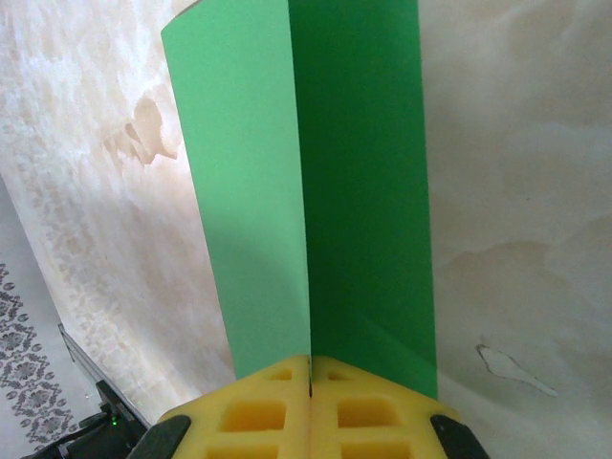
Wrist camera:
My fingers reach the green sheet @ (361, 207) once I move 13 millimeters right, 38 millimeters up and 18 millimeters forward.
